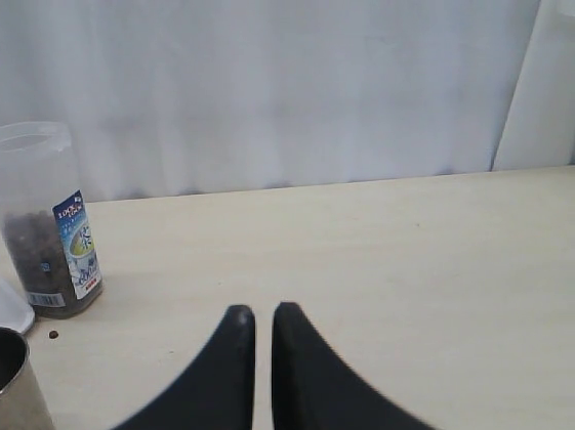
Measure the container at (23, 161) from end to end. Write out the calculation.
Physical span ≈ 18.0 cm
Edge pixels: (9, 125), (87, 306)
Apparent span = √((87 - 9)² + (306 - 125)²) = 197 px
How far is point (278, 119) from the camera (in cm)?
67.4
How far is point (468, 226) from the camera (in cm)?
57.9
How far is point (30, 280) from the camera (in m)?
0.462
